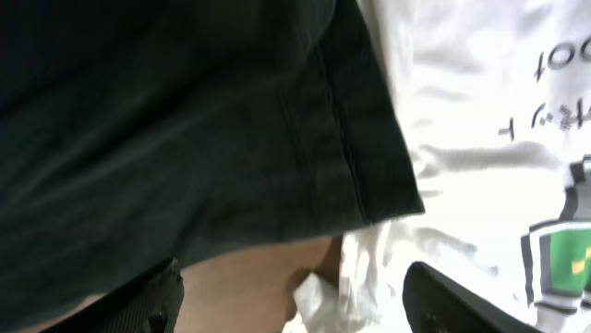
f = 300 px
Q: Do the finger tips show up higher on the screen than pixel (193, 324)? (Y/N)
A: Y.
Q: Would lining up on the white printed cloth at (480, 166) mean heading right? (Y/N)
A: Y.
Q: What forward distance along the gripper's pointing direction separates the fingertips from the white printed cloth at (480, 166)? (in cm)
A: 8.2 cm.
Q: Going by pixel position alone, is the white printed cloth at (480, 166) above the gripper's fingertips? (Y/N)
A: Y.
